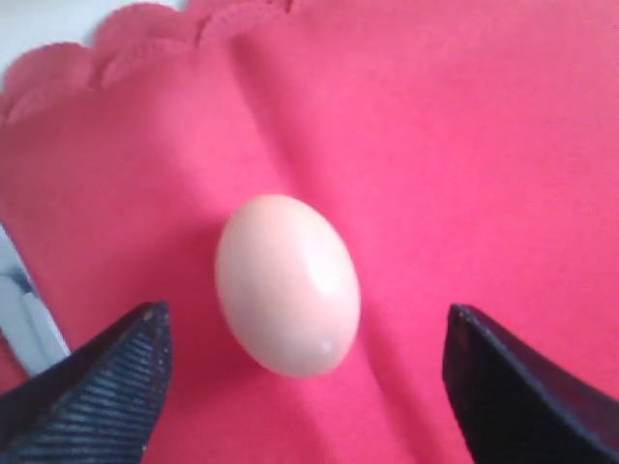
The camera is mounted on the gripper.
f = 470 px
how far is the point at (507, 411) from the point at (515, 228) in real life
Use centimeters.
10.7
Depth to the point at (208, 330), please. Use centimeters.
16.4
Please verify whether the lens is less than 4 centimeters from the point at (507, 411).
no
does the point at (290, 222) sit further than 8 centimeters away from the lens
yes
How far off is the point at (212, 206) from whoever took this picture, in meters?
0.168
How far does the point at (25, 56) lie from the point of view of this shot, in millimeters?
169
